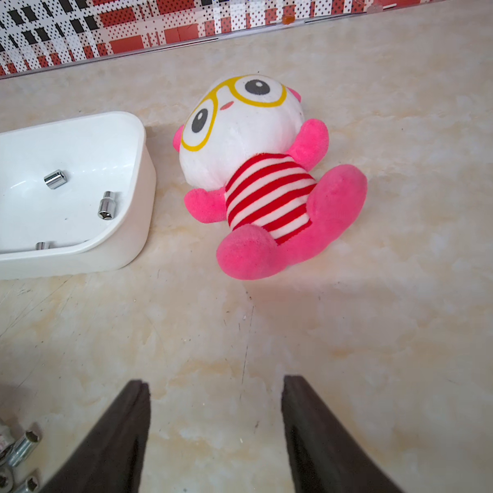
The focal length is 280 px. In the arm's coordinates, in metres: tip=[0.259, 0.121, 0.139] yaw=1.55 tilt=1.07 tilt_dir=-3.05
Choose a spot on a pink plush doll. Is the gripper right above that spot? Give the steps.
Pink plush doll: pixel (251, 171)
Going straight down, the gripper lands at: (249, 423)
Error right in the image ~ 0.021 m
Error up in the image ~ 0.155 m
Image right, in the arm's axes = (cos(yaw), sin(yaw)) = (cos(1.55), sin(1.55)) = (0.021, 1.000)
Image up, in the arm's axes = (-sin(yaw), cos(yaw)) = (-1.000, 0.021)
Move = error right * image right + error up * image up = 0.021 * (0.021, 1.000) + 0.155 * (-1.000, 0.021) = (-0.155, 0.024) m
New position = tip + move = (0.259, 0.121) + (-0.155, 0.024) = (0.104, 0.145) m
Distance to move = sqrt((-0.155)**2 + 0.024**2) = 0.157 m
Lined up (within 0.02 m)? 0.157 >= 0.02, so no
